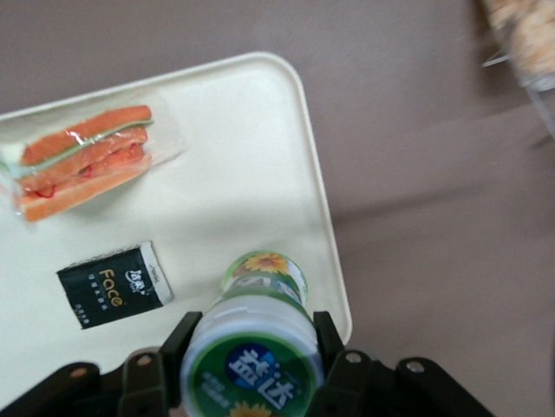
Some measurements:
Query: Is the point at 22,371 more than 0.5 meters from where the picture was taken? Reply YES or NO.
Result: NO.
Query: is the camera less than 0.6 meters away from the point at 480,244
Reply YES or NO.
Result: YES.
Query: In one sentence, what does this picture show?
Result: A black gripper holds a green and white container with a flower design over a pale tray that also has a plastic-wrapped sandwich and a small dark packet marked "Face" on it.
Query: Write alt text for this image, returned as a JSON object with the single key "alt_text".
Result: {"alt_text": "Wrist-camera view of a black gripper around a green and white container, with a wrapped sandwich and a dark packet on a light tray set on a brownish-grey surface."}
Query: Could you figure out which of the tray seen at 247,168 and the point seen at 252,344 is farther away?
Result: The tray.
